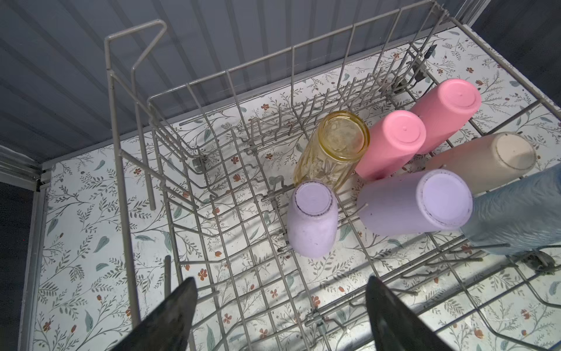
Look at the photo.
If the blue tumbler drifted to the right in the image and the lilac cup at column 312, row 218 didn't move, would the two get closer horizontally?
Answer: No
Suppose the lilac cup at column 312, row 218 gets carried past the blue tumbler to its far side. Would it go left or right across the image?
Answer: Right
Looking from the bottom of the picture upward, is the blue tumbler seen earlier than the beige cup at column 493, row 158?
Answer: Yes
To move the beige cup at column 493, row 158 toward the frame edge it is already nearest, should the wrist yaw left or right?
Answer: Left
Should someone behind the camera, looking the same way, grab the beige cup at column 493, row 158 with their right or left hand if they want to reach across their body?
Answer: Left
